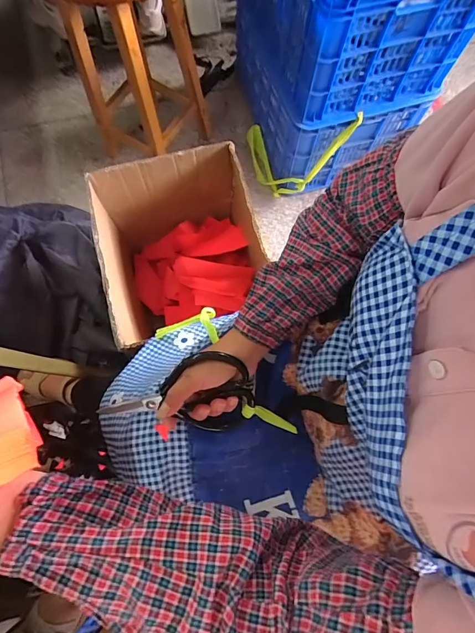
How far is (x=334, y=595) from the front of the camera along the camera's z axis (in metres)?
0.235

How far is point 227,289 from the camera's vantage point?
1.013 meters

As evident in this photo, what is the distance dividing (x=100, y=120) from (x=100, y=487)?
3.665 ft

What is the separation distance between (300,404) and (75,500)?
29.1 centimetres

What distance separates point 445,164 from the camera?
24.0 centimetres

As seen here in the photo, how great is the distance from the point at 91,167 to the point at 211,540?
49.95 inches

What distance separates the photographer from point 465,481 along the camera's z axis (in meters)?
0.193

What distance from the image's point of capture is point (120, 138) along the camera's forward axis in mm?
1114

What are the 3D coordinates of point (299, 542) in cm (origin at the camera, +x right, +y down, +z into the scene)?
(5.1, 18.8, 30.5)

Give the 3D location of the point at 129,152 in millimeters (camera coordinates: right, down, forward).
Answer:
(-360, -547, 1225)

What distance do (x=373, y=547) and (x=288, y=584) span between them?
0.622 feet

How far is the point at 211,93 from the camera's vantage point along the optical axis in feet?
4.082

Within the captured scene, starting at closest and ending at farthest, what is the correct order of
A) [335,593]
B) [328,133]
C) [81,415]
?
[335,593], [328,133], [81,415]

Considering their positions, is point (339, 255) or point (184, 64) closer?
point (339, 255)

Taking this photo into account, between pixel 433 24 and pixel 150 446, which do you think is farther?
pixel 433 24

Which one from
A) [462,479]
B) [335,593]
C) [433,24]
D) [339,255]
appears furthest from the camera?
[433,24]

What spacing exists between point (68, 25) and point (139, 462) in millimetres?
1011

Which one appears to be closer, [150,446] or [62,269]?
[150,446]

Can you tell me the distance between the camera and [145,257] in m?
1.069

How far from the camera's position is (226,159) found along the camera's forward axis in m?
0.794

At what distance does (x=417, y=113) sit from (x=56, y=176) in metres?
1.112

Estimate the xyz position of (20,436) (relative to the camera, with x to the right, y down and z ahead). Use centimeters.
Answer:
(-14.5, 8.0, 24.5)

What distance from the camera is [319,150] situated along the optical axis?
3.297 ft
